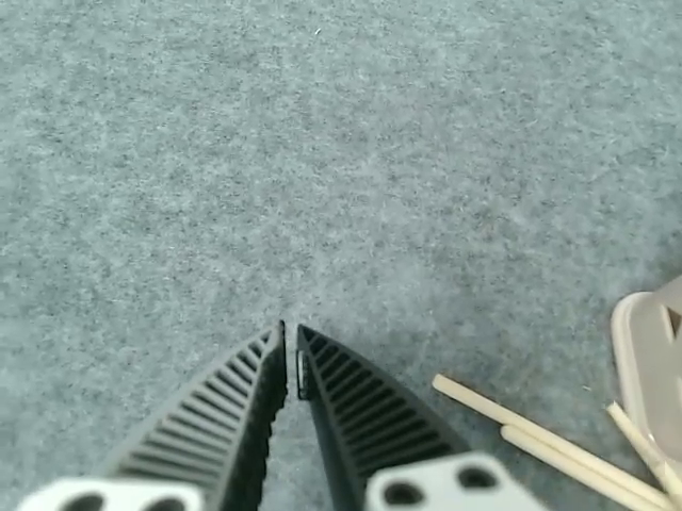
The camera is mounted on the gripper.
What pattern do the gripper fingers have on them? They have a row of parallel ridges or slats.
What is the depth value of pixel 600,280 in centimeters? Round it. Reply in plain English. Seen from the camera, pixel 600,280 lies at a depth of 19 centimeters.
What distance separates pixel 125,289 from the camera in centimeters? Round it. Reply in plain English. The depth at pixel 125,289 is 18 centimeters.
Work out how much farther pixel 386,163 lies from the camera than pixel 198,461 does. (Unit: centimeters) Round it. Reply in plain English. In this image, pixel 386,163 is behind pixel 198,461 by roughly 11 centimeters.
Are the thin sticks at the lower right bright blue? No, they're a pale wood or cream colour.
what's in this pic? A two-fingered gripper over a grey speckled surface, with a few thin pale sticks and part of a light-coloured plastic object at the lower right.
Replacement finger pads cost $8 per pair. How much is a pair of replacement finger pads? $8 per pair
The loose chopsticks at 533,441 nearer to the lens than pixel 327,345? no
